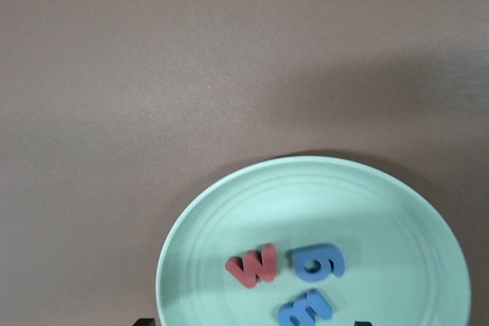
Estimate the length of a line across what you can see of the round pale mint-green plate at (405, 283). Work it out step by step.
Real span ≈ 19.5 cm
Edges: (156, 285), (468, 285)
Span in the image = 468 − 156 = 312 px
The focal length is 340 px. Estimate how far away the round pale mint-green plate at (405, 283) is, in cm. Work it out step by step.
Distance = focal length × real span / span in the image = 340 × 19.5 / 312 = 21.2 cm
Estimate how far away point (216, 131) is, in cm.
21.0
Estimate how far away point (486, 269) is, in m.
0.222
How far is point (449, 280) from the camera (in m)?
0.207
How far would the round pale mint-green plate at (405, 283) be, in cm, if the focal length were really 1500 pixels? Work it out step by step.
Distance = focal length × real span / span in the image = 1500 × 19.5 / 312 = 93.8 cm
